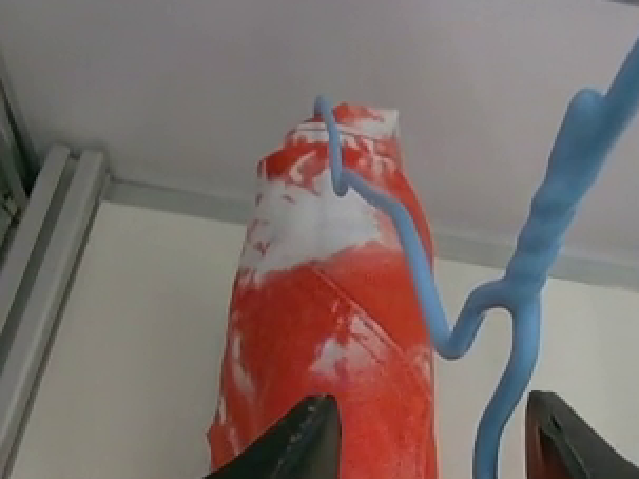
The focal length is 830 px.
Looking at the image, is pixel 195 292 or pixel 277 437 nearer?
pixel 277 437

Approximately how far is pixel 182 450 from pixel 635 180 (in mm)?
356

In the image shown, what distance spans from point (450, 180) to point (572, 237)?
11.4cm

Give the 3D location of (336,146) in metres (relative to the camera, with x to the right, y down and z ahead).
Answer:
(0.007, -0.034, 0.307)

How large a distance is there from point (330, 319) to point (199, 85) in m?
0.319

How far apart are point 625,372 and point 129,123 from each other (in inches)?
15.55

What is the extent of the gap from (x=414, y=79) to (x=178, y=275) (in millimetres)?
216

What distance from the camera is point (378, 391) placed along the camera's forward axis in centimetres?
25.6

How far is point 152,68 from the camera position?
54.8cm

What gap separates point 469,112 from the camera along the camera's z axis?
1.757 feet

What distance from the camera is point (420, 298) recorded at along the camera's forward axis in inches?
10.97

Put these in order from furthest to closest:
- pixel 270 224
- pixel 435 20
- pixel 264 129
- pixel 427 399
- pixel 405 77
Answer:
pixel 264 129, pixel 405 77, pixel 435 20, pixel 270 224, pixel 427 399

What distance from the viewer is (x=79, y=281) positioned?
0.587 m

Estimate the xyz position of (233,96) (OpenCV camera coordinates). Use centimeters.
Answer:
(-5.5, -9.2, 55.6)

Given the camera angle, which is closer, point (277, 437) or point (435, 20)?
point (277, 437)

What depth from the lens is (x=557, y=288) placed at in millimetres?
619

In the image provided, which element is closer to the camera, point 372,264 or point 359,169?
point 372,264

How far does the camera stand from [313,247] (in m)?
0.290

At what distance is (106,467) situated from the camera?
51.4cm

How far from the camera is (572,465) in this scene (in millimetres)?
102

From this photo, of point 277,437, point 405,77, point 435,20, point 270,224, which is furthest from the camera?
point 405,77

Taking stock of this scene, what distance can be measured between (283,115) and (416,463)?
0.355 metres

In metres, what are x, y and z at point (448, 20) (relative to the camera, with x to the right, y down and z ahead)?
(0.074, -0.125, 0.478)
